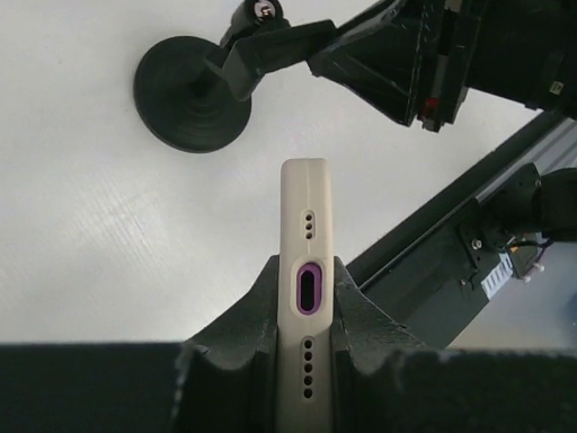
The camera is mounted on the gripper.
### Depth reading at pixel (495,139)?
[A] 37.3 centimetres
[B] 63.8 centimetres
B

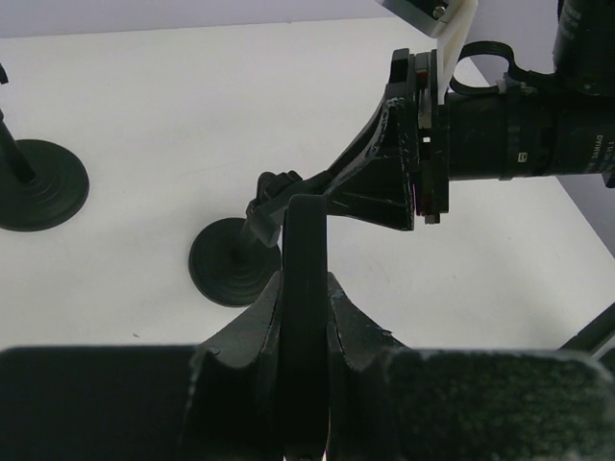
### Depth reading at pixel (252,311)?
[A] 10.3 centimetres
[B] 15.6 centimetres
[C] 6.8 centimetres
A

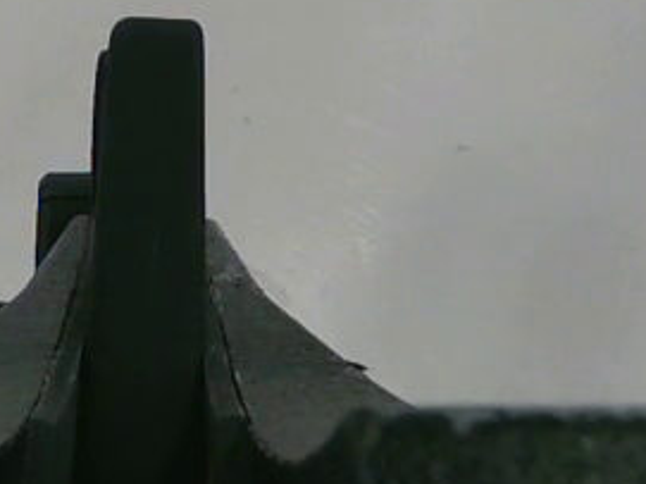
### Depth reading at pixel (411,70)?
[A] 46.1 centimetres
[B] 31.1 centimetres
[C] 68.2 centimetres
A

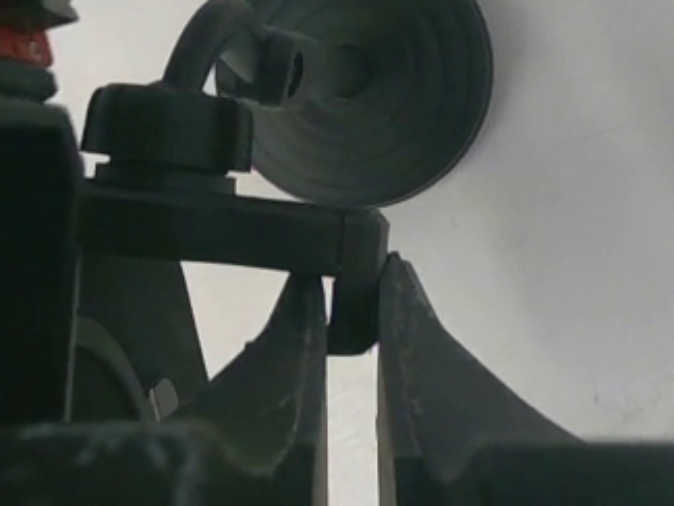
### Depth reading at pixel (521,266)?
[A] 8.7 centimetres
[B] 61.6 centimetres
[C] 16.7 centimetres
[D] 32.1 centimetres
D

